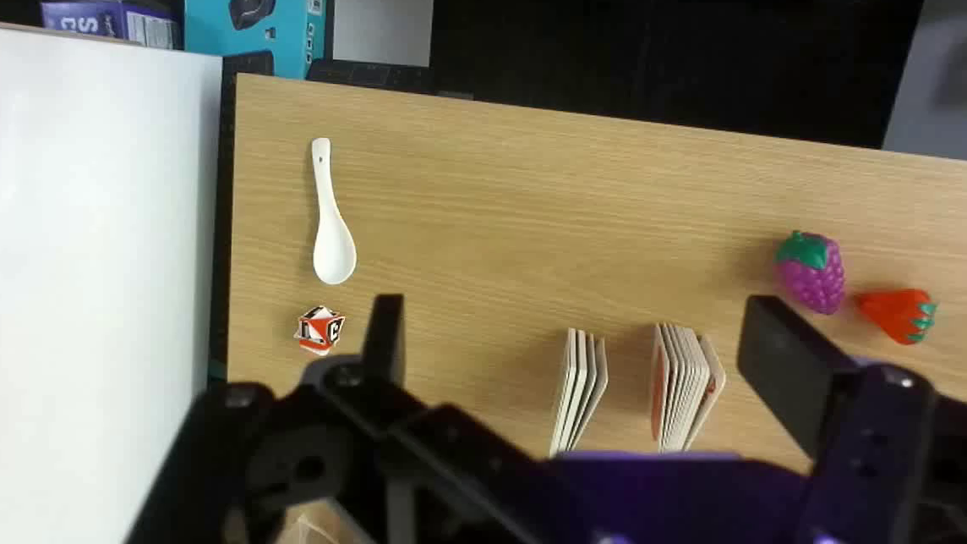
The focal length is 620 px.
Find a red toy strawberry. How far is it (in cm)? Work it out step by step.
Location: (894, 314)
Opposite edges: (892, 288), (892, 340)
Size in the image = 340 − 288 = 52 px
Real size ≈ 4.2 cm
Depth = focal length × real size ÷ size in the image = 620 × 4.2 ÷ 52 = 50.1 cm
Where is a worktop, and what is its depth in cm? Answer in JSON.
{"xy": [512, 189], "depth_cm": 57.1}
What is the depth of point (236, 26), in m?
0.774
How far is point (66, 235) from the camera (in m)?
0.500
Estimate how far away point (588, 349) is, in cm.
54.9
